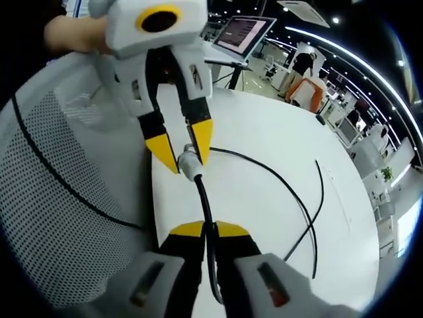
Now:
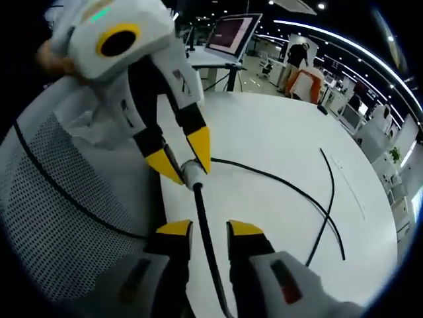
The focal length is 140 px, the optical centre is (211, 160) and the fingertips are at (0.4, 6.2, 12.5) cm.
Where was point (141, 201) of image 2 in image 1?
[131, 186]
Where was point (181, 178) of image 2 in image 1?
[177, 167]
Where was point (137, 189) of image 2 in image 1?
[128, 176]
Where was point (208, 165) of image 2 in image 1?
[206, 157]
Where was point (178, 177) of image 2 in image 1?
[175, 165]
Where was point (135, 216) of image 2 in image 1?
[124, 203]
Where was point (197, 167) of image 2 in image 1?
[194, 158]
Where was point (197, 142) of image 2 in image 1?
[200, 133]
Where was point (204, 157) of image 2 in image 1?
[203, 148]
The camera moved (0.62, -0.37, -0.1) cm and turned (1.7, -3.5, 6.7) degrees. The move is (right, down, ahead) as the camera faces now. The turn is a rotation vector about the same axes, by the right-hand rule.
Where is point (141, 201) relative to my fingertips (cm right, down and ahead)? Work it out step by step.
Match in image 1: (131, 186)
Lens distortion: too large to triangulate
Depth ≈ 21.0 cm
Right of the camera ≈ -12.1 cm
Down from the camera ≈ 7.0 cm
Offset = (right, down, depth) - fingertips = (-12.1, 7.0, 21.0) - (0.4, 6.2, 12.5) = (-12.5, 0.8, 8.5) cm
Between the fingers? no
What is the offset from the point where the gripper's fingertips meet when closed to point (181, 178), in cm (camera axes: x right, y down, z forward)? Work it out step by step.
Match in image 1: (177, 167)
Lens distortion: small
Without the rotation = (177, 167) rotated by (-1.7, 3.5, -6.7) degrees = (187, 174)
Disparity in x = 187 - 181 = 6 px, too small to triangulate
Depth ≈ 14.4 cm
Right of the camera = (x - centre x) · depth / focal length = (181 - 211) · 14.4 / 140 = -3.1 cm
Down from the camera = (y - centre y) · depth / focal length = (178 - 160) · 14.4 / 140 = 1.9 cm
Offset = (right, down, depth) - fingertips = (-3.1, 1.9, 14.4) - (0.4, 6.2, 12.5) = (-3.5, -4.3, 1.9) cm
Between the fingers? no
